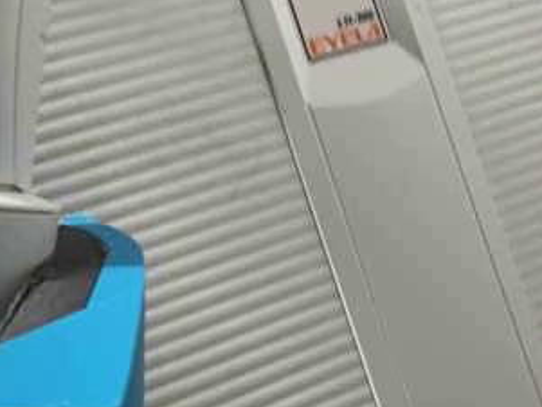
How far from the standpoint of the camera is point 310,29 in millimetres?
340

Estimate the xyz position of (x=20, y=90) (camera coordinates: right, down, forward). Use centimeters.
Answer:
(-3.6, -1.6, 11.0)

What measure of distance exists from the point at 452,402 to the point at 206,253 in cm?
12.3

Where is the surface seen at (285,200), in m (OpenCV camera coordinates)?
(0.006, -0.001, 0.328)

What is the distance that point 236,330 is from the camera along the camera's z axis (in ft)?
1.047

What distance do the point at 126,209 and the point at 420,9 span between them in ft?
0.519

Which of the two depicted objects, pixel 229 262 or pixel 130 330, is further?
pixel 229 262

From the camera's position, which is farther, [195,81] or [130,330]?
[195,81]

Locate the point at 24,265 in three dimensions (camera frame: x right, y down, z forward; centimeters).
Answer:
(-3.5, 0.9, 10.8)

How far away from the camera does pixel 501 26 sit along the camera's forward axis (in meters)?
0.367

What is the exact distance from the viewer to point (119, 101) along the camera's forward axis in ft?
1.020

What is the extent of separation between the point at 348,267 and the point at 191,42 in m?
0.115

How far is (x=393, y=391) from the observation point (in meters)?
0.335

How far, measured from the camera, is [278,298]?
0.325 metres

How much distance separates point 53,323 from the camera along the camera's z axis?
0.298 feet

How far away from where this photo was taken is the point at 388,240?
1.113 ft

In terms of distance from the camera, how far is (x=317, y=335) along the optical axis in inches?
12.93

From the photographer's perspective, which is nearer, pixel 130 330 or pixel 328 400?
pixel 130 330

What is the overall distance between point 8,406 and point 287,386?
0.848ft

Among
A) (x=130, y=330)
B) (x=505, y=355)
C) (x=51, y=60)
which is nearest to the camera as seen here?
(x=130, y=330)

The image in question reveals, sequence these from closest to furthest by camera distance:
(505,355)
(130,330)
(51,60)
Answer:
(130,330) → (51,60) → (505,355)

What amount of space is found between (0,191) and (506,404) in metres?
0.290

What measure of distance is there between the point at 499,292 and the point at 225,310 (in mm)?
123
